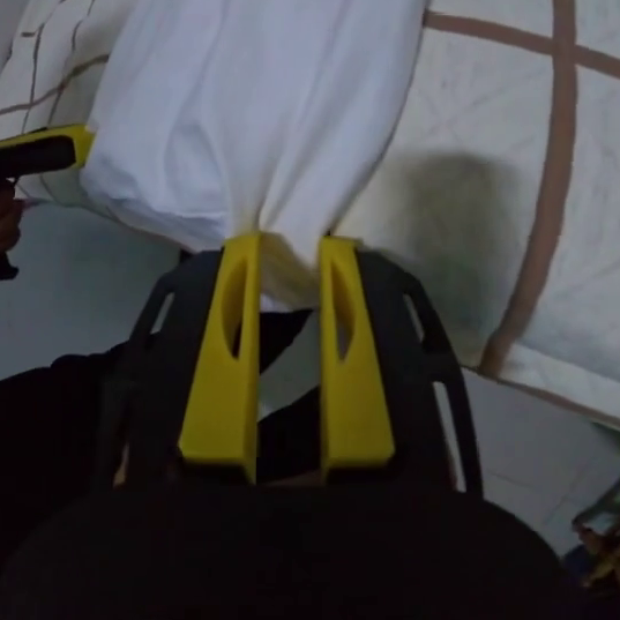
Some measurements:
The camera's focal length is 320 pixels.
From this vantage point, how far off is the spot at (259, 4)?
6.6 in

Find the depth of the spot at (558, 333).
6.9 in

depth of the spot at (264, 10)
6.6 in

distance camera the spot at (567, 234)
6.0 in

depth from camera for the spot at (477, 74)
6.1 in

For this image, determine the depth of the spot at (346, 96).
6.8 in

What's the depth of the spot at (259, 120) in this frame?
7.5 in

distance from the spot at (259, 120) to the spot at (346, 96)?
2.4 in

